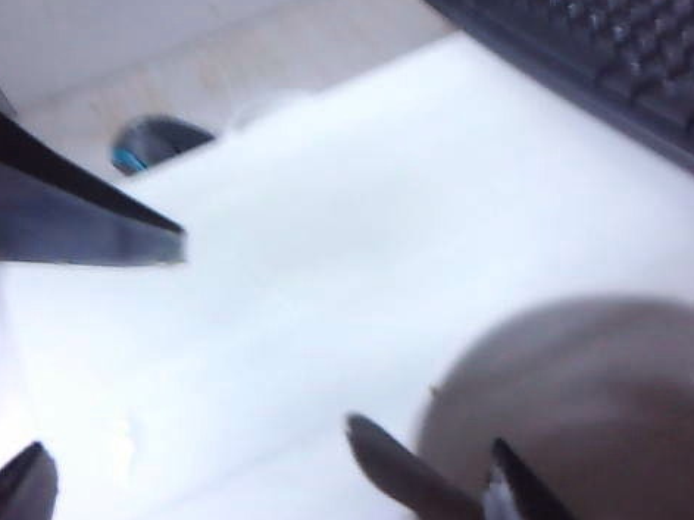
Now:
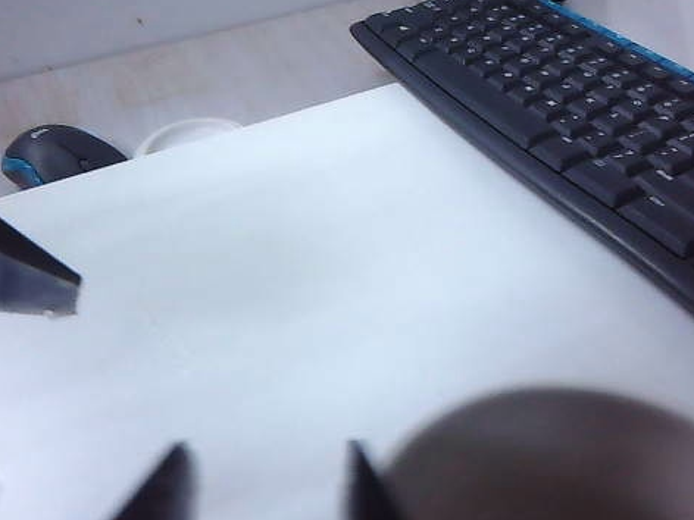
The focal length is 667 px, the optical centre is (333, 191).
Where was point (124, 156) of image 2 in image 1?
[213, 135]
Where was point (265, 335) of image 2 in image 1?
[356, 282]
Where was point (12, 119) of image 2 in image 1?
[112, 115]
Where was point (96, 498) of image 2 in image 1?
[225, 430]
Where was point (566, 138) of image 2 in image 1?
[635, 64]
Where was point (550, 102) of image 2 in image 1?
[618, 29]
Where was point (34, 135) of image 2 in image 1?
[133, 126]
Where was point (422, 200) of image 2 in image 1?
[494, 143]
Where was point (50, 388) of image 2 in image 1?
[176, 343]
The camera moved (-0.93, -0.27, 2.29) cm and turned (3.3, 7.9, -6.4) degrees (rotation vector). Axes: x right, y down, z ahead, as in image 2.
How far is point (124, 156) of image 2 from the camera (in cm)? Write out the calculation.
In image 1: (213, 135)
Lens distortion: small
Without the rotation = (213, 135) rotated by (-3.3, -7.9, 6.4) degrees = (121, 154)
Parallax in x = 121 − 124 = -3 px, too small to triangulate
Depth ≈ 45.8 cm
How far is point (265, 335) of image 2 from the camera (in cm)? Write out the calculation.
In image 1: (356, 282)
Lens distortion: small
Without the rotation = (356, 282) rotated by (-3.3, -7.9, 6.4) degrees = (251, 319)
Parallax in y = 319 − 335 = -16 px
Pixels from centre = 319 − 191 = 128 px
Depth = (focal length × move down − pixels from centre × move ahead) / parallax = (667 × (-0.27) − 128 × 2.29) / (-16) = (-180.09 − 293.12) / (-16) = -473.21 / (-16) = 29.6 cm
